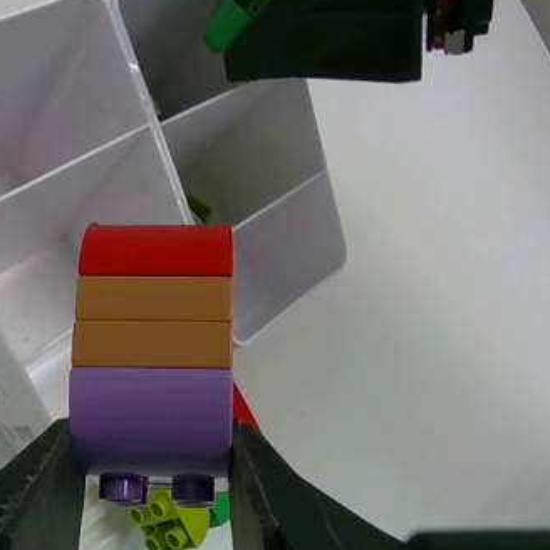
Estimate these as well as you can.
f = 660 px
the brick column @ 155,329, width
3.1 cm.
